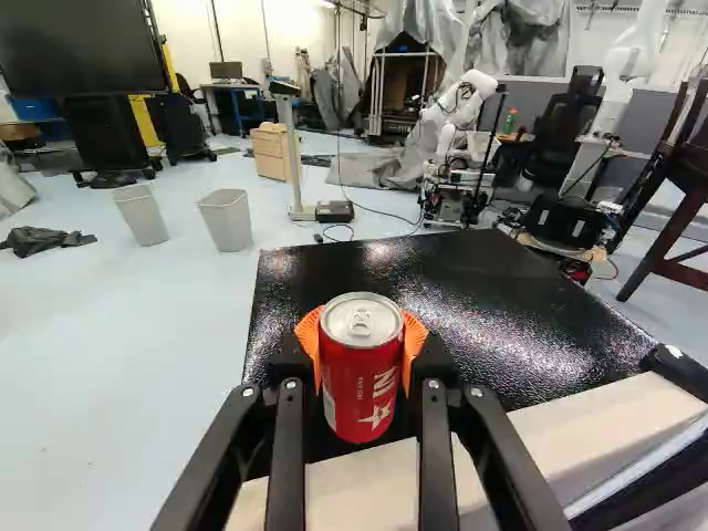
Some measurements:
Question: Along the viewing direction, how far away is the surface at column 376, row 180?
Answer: 11 ft

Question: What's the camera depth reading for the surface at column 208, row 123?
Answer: 19 ft

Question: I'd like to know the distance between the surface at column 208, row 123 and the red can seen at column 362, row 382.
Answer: 24 ft

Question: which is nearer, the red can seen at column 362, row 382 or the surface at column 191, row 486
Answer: the surface at column 191, row 486

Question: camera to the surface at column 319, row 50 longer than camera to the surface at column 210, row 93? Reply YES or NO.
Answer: YES

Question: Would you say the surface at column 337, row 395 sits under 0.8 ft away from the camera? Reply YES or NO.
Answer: YES

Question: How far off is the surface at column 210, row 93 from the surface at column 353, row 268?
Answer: 24 ft

